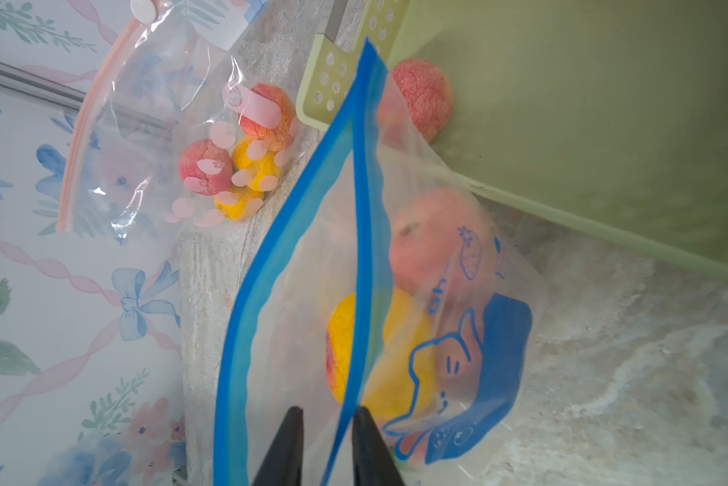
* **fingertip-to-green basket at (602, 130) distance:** 241 millimeters
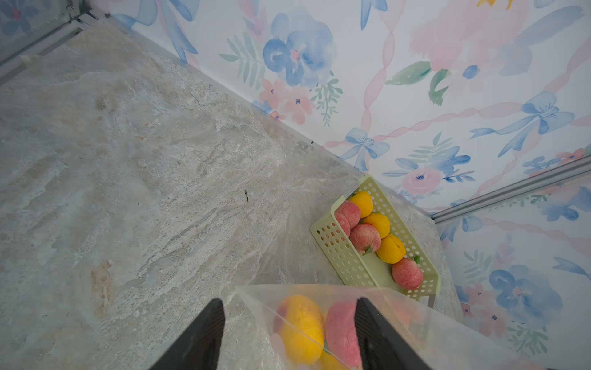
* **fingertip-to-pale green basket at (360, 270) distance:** 329 millimeters
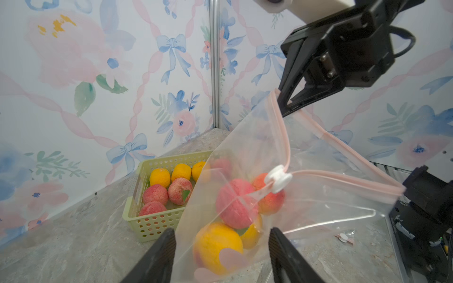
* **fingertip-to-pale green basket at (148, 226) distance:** 304 millimeters
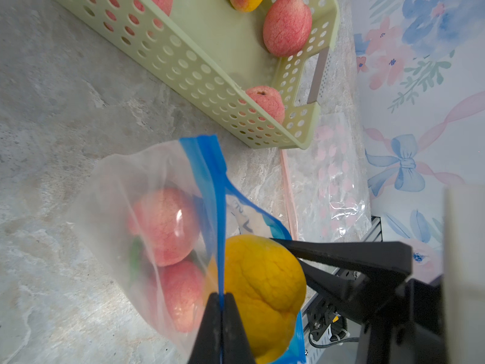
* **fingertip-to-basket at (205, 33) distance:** 272 millimeters
